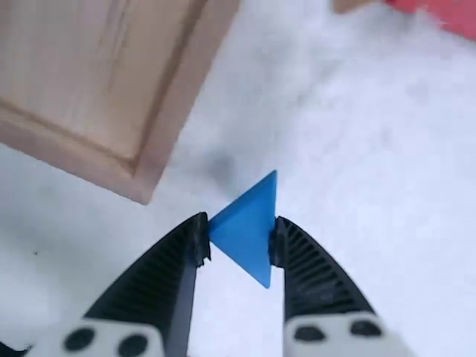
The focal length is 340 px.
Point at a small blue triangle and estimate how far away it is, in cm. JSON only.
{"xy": [242, 228], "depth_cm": 12.0}
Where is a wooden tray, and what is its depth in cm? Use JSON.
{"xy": [103, 76], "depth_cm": 12.1}
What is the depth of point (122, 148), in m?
0.135
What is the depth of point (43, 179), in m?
0.145
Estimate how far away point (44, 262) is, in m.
0.168
